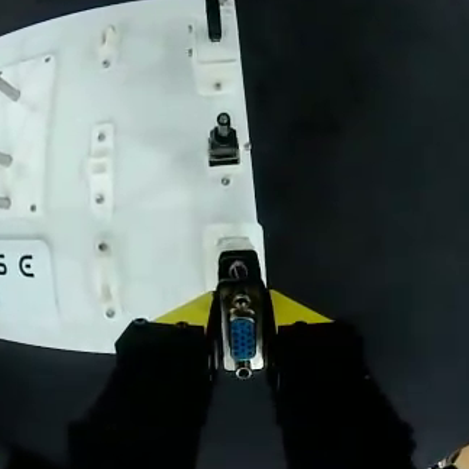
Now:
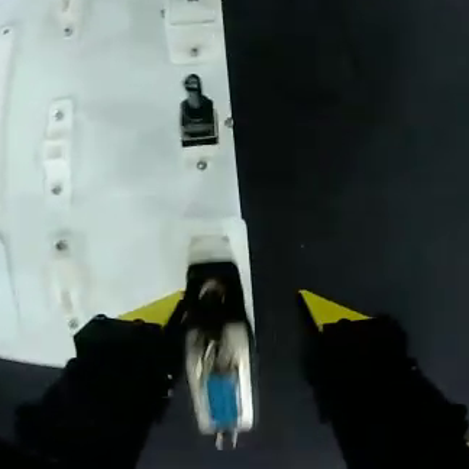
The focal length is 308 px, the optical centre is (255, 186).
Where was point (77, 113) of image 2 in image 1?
[117, 135]
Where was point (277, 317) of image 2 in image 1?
hidden
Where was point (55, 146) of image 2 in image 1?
[99, 163]
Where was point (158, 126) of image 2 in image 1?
[190, 149]
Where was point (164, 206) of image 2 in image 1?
[194, 214]
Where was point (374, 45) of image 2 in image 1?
[372, 74]
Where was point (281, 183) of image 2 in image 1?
[291, 195]
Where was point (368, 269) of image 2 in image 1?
[367, 270]
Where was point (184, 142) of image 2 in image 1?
[211, 162]
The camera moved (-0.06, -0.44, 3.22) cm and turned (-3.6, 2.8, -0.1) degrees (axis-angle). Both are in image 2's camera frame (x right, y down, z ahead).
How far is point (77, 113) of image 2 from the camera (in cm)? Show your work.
Same point in image 1: (117, 135)
Lens distortion: too large to triangulate
Depth ≈ 14.2 cm
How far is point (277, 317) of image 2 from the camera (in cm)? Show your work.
Same point in image 1: hidden, so can't triangulate
Depth ≈ 15.6 cm
